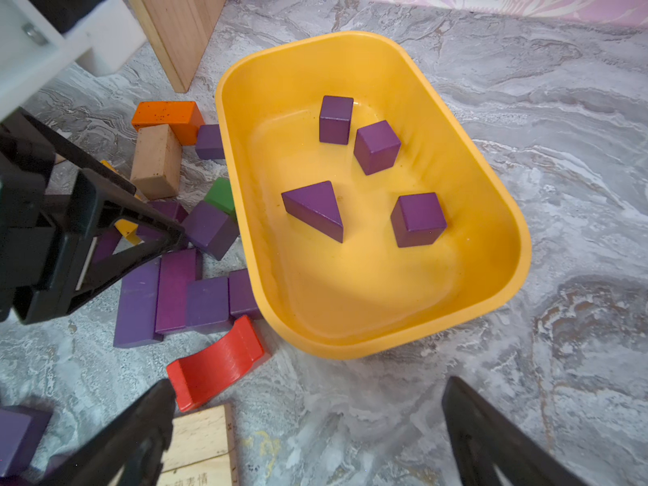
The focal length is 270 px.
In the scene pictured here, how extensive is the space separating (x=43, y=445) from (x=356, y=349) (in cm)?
22.1

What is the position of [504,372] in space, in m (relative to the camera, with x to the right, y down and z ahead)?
(0.122, 0.082, 0.197)

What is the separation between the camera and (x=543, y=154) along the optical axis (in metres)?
0.275

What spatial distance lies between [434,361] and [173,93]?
372 mm

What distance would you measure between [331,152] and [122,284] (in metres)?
0.211

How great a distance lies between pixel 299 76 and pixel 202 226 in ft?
0.537

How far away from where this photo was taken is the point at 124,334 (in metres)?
0.187

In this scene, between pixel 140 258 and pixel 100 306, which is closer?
pixel 140 258

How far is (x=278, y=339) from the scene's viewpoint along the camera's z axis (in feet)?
0.663

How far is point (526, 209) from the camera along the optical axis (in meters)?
0.249

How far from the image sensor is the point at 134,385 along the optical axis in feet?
0.615

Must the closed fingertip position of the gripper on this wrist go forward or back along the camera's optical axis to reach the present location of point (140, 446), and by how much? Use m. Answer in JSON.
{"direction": "back", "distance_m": 0.020}

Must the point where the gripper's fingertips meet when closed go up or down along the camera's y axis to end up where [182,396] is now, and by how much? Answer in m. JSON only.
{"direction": "down", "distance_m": 0.037}

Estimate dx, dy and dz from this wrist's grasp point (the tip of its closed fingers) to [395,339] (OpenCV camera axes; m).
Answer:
(0.042, -0.004, 0.044)

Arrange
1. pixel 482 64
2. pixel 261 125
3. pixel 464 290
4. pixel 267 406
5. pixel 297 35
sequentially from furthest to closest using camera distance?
pixel 297 35, pixel 482 64, pixel 261 125, pixel 464 290, pixel 267 406

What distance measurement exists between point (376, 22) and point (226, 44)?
0.202m

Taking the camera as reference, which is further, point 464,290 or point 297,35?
point 297,35

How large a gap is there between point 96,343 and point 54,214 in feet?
0.428

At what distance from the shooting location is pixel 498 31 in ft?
1.163

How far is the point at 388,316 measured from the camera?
0.677ft

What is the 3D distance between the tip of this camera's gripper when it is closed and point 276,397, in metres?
0.107

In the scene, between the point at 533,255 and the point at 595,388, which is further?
the point at 533,255

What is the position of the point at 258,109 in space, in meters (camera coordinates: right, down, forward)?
(-0.066, -0.124, 0.266)

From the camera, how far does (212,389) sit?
6.90 inches

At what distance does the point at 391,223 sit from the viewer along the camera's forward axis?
23.8cm

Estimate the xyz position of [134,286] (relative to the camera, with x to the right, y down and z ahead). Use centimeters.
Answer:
(-14.7, 3.1, 20.2)

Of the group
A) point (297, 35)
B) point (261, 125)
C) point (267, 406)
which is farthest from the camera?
point (297, 35)
